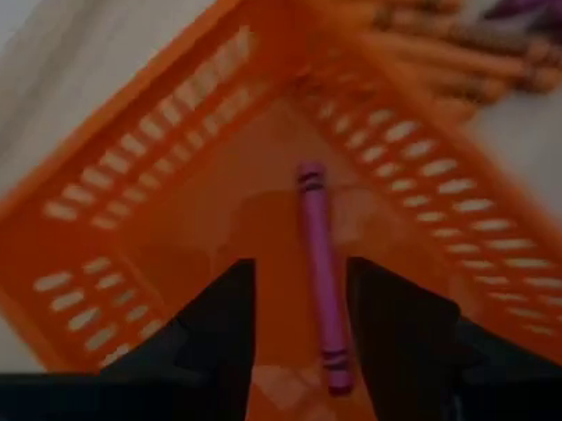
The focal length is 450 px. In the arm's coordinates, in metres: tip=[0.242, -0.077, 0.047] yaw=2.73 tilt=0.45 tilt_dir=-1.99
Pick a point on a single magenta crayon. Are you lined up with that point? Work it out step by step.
Single magenta crayon: at (324, 277)
Spot straight below the gripper: (291, 264)
Error right in the picture ≈ 0.012 m
Error up in the picture ≈ -0.005 m
Picture right, in the arm's axes = (cos(yaw), sin(yaw)) = (cos(2.73), sin(2.73)) = (-0.916, 0.400)
Picture up, in the arm's axes = (-sin(yaw), cos(yaw)) = (-0.400, -0.916)
Move = error right * picture right + error up * picture up = 0.012 * (-0.916, 0.400) + (-0.005) * (-0.400, -0.916) = (-0.009, 0.009) m
Target = tip + move = (0.242, -0.077) + (-0.009, 0.009) = (0.233, -0.068) m
Distance to move = sqrt((-0.009)^2 + 0.009^2) = 0.013 m
Lined up (within 0.02 m)? 0.013 < 0.02, so yes
